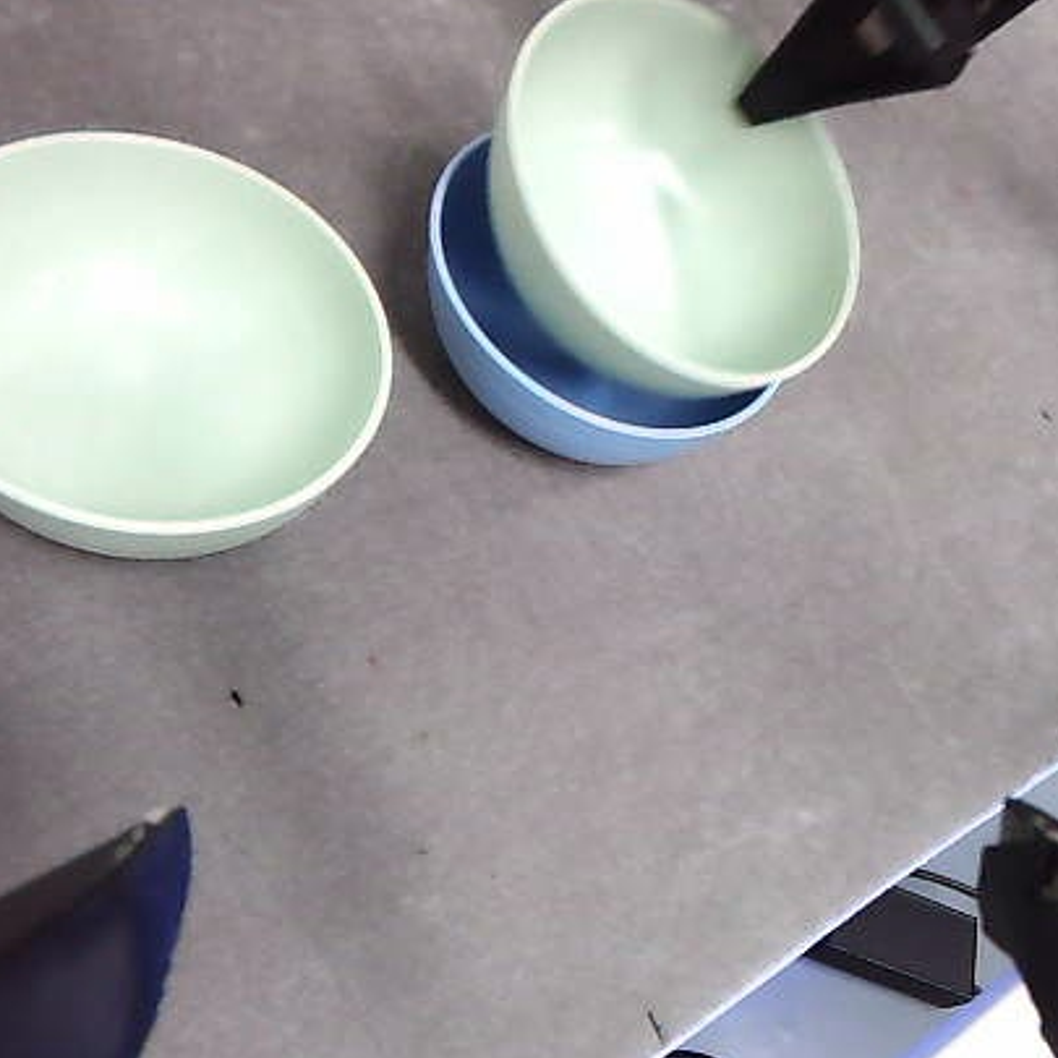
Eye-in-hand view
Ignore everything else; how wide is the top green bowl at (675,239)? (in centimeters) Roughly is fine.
14 centimeters
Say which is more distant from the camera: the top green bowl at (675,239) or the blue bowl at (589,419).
the top green bowl
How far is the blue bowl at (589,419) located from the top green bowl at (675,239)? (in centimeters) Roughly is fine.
12 centimeters
